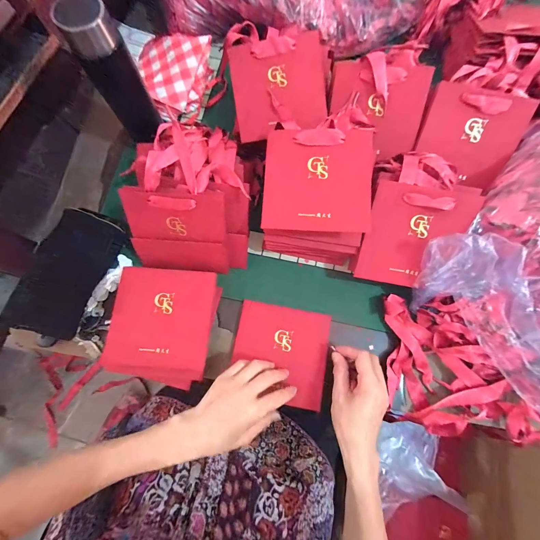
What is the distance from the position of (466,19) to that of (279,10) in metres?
0.34

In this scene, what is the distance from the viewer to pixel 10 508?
0.27 metres

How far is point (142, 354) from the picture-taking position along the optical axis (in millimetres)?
362

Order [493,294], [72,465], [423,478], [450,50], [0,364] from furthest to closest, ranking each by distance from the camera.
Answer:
[0,364] > [450,50] > [423,478] > [493,294] > [72,465]

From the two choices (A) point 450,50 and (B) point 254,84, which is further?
(A) point 450,50

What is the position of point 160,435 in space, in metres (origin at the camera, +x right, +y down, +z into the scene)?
(-0.129, 0.195, 0.311)

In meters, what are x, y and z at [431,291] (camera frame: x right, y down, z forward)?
(0.233, 0.031, 0.382)

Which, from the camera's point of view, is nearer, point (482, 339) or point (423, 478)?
point (482, 339)

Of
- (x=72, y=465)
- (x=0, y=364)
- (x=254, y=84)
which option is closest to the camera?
(x=72, y=465)

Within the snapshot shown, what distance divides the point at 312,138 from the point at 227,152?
12.0 cm

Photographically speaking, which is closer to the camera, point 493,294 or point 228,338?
point 493,294

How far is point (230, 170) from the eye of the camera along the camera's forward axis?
36.2 cm

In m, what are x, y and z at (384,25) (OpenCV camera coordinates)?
(0.224, -0.478, 0.517)

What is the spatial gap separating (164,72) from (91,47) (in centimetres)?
18.9

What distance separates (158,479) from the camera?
36.6 cm

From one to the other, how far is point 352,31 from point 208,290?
1.808ft

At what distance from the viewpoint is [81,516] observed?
345 millimetres

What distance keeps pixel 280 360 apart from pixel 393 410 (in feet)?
0.61

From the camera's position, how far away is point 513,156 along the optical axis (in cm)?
39.9

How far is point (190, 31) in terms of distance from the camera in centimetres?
50.2

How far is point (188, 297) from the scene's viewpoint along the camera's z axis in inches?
15.52

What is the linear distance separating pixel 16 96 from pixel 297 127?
14.86 inches

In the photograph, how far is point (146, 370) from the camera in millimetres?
364
